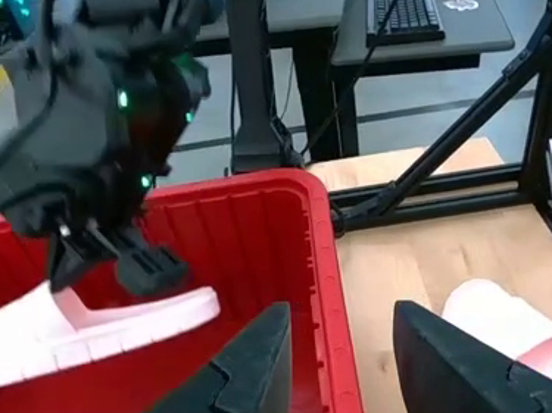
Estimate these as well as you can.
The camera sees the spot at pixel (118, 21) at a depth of 32.0 cm.
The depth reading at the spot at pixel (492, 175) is 69.2 cm.
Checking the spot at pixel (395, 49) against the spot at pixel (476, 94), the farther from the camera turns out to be the spot at pixel (476, 94).
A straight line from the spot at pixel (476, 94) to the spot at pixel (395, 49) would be 193.7 cm long.
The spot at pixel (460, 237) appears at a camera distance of 64.0 cm.
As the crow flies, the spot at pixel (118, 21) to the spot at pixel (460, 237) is 50.4 cm.
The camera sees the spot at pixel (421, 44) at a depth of 97.8 cm.
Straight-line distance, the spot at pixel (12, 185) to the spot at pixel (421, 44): 88.1 cm.
